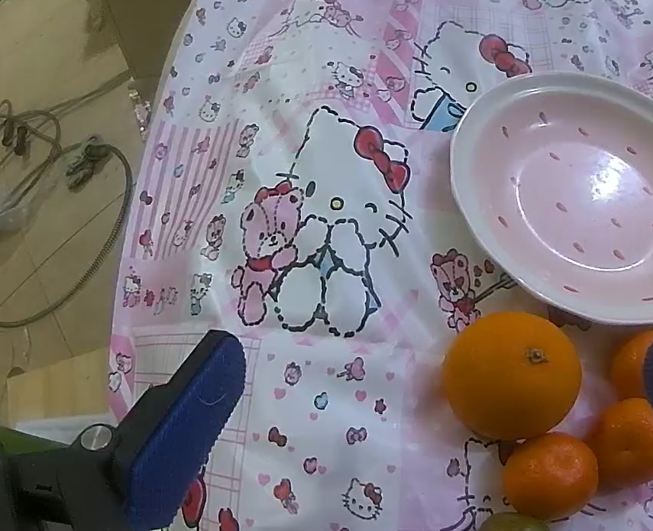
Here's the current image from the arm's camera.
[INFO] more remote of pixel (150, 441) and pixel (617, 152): Pixel (617, 152)
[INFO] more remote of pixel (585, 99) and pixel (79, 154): Pixel (79, 154)
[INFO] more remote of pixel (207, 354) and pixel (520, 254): Pixel (520, 254)
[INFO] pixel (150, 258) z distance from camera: 313 mm
